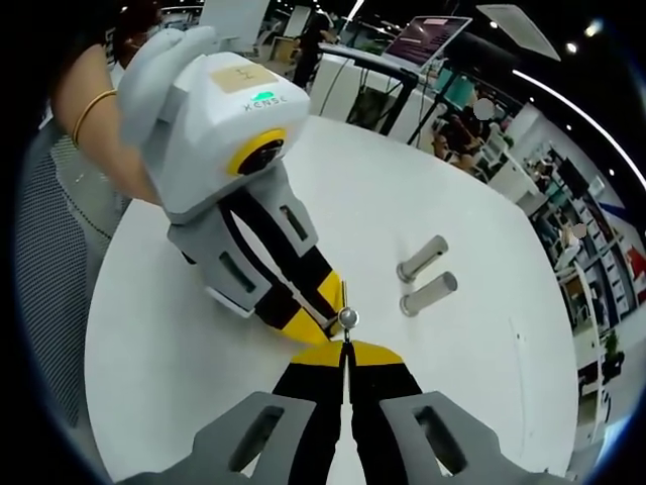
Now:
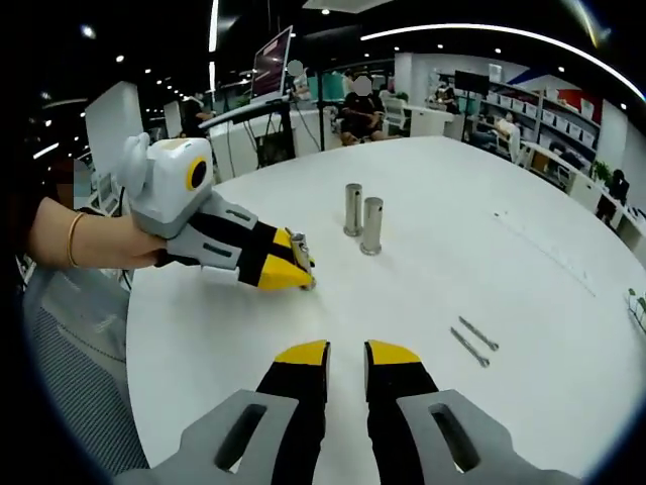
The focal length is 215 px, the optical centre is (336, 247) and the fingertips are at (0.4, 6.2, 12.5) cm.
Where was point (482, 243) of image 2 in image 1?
[491, 359]
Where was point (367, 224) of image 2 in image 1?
[426, 288]
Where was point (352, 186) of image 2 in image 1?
[440, 242]
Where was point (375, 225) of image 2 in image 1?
[432, 296]
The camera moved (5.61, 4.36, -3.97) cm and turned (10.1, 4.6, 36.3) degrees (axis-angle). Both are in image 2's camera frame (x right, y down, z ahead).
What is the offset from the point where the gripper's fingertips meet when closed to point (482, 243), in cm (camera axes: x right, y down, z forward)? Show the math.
In image 1: (491, 359)
Lens distortion: large, but it mostly cancels out here
With the camera's turn undone = (491, 359) rotated by (-10.1, -4.6, -36.3) degrees = (522, 286)
Parallax in y = 286 − 243 = 43 px
Pixels from centre = 286 − 247 = 39 px
Depth = (focal length × move down − pixels from centre × move ahead) / parallax = (215 × 4.36 − 39 × (-3.97)) / 43 = (937.4 − (-154.83)) / 43 = 1092.23 / 43 = 25.4 cm
Right of the camera ≈ 20.9 cm
Down from the camera ≈ -0.6 cm
Offset = (right, down, depth) − fingertips = (20.9, -0.6, 25.4) − (0.4, 6.2, 12.5) = (20.5, -6.8, 12.9) cm
Is that point where the fingertips would close? no
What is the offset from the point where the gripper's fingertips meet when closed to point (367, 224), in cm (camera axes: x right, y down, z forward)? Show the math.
In image 1: (426, 288)
Lens distortion: too large to triangulate
Depth ≈ 22.4 cm
Right of the camera = (x − centre x) × depth / focal length = (367 − 336) × 22.4 / 215 = 3.2 cm
Down from the camera = (y − centre y) × depth / focal length = (224 − 247) × 22.4 / 215 = -2.4 cm
Offset = (right, down, depth) − fingertips = (3.2, -2.4, 22.4) − (0.4, 6.2, 12.5) = (2.8, -8.6, 9.9) cm
Is that point where the fingertips would close? no
